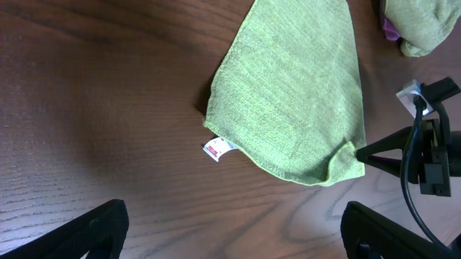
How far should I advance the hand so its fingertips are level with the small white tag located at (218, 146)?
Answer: 5.9 in.
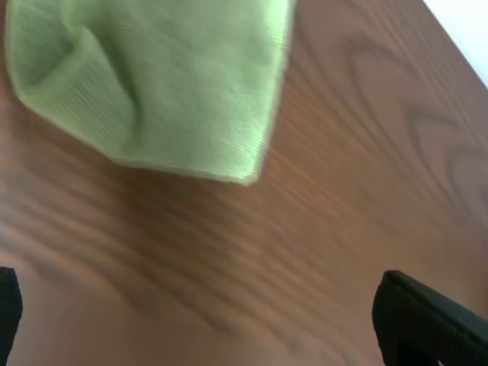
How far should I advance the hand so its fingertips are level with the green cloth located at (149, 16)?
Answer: 6.2 in.
